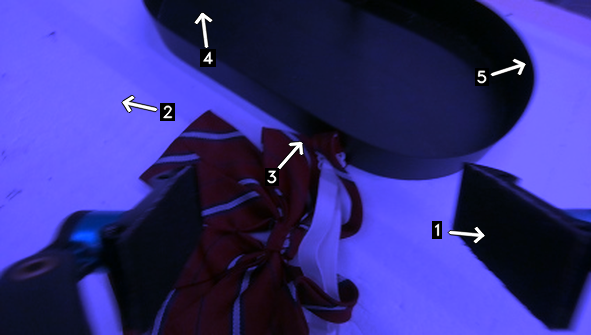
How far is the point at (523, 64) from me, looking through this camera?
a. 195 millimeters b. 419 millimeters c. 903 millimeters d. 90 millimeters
a.
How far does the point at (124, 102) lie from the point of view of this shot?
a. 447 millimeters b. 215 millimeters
b.
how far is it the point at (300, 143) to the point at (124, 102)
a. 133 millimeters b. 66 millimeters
a.
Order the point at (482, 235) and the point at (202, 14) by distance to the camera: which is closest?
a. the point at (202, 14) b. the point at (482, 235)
b.
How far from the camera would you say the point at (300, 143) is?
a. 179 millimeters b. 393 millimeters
a.
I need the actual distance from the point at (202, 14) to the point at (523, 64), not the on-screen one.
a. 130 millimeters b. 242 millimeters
b.
